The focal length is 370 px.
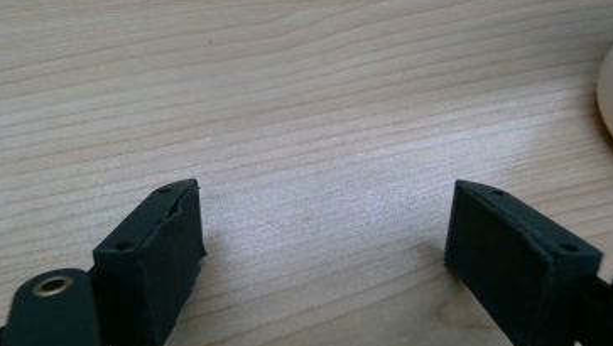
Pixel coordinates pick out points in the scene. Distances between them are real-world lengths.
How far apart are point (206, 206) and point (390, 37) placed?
0.334ft

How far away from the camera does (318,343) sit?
92 mm

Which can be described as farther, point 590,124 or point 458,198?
point 590,124

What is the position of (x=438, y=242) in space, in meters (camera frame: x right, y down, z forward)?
(0.038, 0.020, 0.108)

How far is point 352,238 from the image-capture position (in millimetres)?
108

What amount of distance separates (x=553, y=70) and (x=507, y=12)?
0.117 ft

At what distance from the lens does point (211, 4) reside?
0.161 m

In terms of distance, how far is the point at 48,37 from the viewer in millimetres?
147

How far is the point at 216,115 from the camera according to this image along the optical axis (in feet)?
0.424

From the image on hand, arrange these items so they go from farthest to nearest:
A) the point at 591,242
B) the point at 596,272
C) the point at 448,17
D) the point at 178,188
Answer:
the point at 448,17 → the point at 591,242 → the point at 178,188 → the point at 596,272

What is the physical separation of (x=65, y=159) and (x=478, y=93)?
14.7 cm

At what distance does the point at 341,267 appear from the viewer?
103 mm

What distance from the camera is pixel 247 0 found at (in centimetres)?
16.3

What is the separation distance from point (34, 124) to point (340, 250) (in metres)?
0.114

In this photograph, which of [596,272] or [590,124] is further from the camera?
[590,124]

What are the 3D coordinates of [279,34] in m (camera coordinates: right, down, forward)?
(-0.011, -0.057, 0.152)

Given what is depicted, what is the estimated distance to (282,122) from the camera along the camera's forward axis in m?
0.129

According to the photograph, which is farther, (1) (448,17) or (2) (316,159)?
(1) (448,17)

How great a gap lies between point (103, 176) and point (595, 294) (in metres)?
0.127

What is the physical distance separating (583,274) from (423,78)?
9.6 cm

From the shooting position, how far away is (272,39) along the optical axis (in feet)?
0.494

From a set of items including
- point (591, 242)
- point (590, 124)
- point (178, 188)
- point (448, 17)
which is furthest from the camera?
point (448, 17)

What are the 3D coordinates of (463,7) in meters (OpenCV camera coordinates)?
(0.069, -0.073, 0.166)
